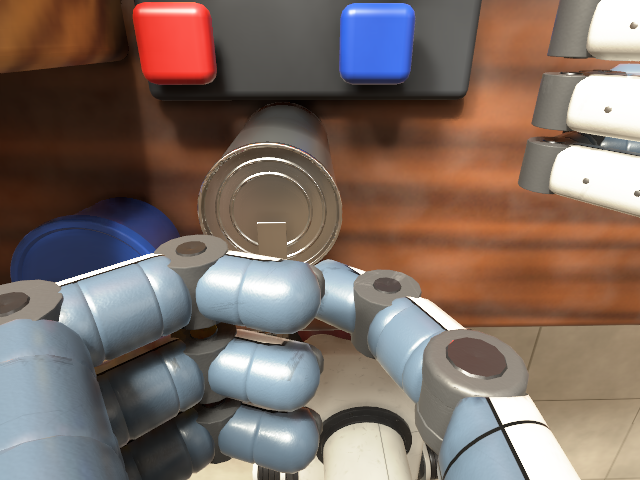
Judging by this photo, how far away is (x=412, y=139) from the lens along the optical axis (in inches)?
11.98

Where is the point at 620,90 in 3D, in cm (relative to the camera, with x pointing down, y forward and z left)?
(-4.5, 12.2, -9.1)

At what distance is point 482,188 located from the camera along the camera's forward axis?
323mm

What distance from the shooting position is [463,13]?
10.04 inches

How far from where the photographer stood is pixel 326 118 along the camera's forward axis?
296 mm

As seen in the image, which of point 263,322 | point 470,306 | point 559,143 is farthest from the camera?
point 470,306

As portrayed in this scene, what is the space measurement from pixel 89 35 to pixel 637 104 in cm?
25.1

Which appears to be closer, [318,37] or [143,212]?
[318,37]

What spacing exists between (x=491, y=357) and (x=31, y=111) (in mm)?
336

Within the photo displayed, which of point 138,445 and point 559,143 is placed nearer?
point 138,445

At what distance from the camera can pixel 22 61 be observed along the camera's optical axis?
0.558ft

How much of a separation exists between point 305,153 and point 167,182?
178 mm

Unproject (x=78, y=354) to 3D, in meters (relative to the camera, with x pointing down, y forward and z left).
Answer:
(0.018, 0.064, 0.039)

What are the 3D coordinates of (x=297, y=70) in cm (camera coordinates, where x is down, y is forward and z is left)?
(-11.2, 26.7, 1.5)

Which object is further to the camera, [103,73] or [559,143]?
[103,73]

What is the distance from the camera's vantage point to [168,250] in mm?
89

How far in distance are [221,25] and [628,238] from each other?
36.6 cm

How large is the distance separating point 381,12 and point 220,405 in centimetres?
22.0

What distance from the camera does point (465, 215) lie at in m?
0.333

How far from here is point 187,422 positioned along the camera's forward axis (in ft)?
0.338

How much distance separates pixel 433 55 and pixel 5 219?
1.144 feet

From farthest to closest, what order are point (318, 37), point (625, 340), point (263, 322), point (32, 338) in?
point (625, 340) > point (318, 37) > point (263, 322) > point (32, 338)

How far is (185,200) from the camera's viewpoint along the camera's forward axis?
12.64 inches
